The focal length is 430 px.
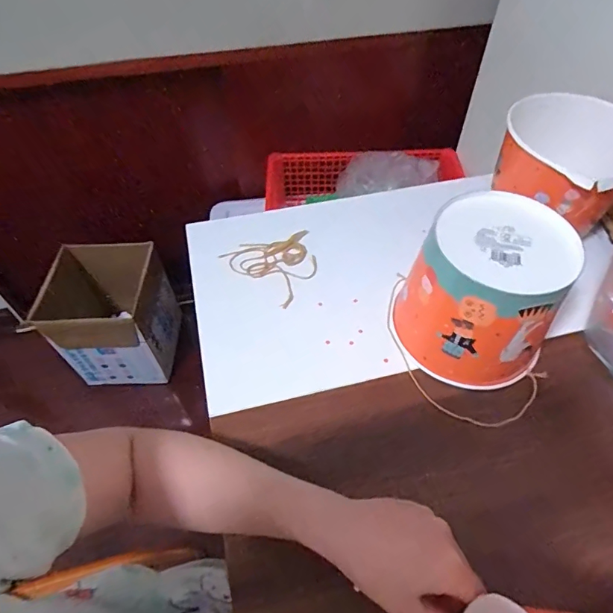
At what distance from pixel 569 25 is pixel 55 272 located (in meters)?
1.27

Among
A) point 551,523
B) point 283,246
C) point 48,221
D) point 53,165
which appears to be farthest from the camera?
point 48,221

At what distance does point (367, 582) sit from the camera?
0.29 m

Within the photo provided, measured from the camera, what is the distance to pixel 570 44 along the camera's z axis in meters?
0.95

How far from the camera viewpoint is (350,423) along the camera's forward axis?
0.42 metres

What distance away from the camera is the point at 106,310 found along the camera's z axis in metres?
1.12

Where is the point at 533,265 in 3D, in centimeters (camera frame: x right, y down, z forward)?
(20.0, -3.7, 38.0)

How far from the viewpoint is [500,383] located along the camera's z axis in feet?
1.46

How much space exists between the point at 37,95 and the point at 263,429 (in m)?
0.65

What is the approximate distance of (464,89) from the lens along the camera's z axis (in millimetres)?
1110

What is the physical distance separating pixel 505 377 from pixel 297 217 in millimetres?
324

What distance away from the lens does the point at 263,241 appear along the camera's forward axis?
56.0 cm

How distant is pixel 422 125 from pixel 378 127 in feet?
0.43

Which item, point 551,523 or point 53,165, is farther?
point 53,165

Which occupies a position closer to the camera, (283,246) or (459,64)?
(283,246)

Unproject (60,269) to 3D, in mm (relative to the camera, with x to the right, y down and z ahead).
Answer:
(-575, -87, 1016)

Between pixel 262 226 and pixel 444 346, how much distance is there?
281 millimetres

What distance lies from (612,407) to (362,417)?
0.25m

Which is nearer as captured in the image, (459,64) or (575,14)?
(575,14)

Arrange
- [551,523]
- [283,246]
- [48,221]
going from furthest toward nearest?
[48,221]
[283,246]
[551,523]

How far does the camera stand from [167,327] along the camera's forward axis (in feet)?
3.87

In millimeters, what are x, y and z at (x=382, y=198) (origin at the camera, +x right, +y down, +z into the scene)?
(107, -151, 605)

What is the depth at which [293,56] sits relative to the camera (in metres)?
0.87
